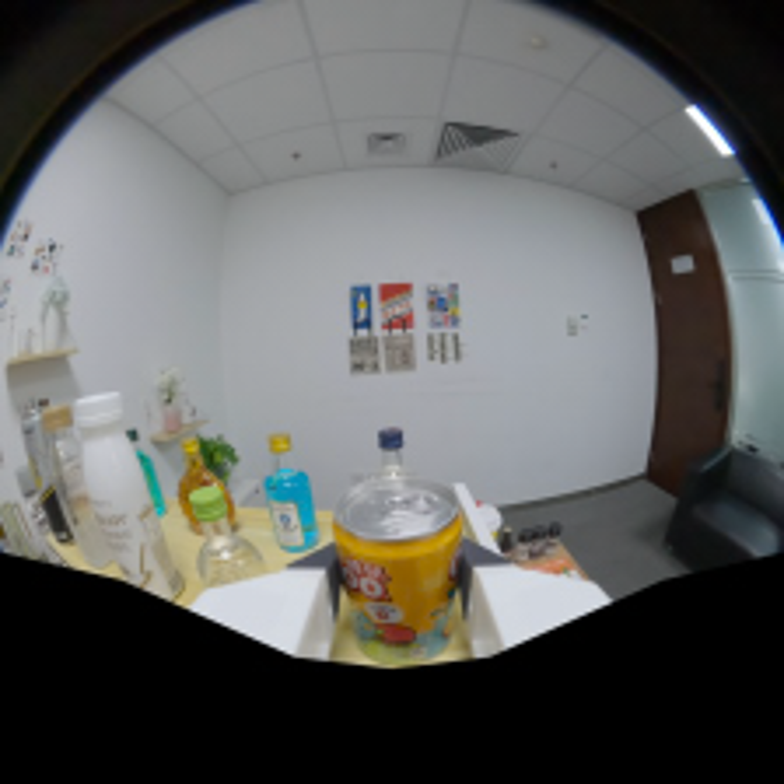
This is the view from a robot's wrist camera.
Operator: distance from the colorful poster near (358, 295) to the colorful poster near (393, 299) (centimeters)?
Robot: 22.2 centimeters.
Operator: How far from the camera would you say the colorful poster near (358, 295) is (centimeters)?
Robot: 185.2 centimeters.
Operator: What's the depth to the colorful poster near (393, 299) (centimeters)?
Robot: 185.9 centimeters.
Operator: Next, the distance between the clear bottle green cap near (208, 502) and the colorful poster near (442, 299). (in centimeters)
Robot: 191.0 centimeters.
